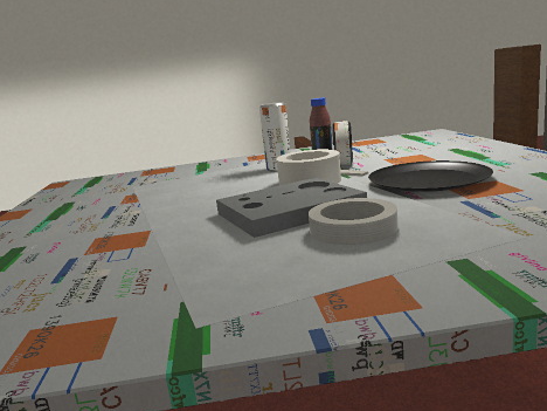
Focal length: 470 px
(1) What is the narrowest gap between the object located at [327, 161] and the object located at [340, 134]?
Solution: 4.4cm
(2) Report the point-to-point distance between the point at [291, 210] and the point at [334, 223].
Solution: 8.6cm
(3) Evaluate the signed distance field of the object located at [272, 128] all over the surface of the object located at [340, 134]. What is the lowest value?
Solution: 8.9cm
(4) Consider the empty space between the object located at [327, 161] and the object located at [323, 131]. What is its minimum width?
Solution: 9.8cm
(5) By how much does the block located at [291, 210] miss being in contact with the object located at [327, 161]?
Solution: 1.0cm
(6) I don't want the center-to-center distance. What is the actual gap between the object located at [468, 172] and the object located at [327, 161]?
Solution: 5.2cm
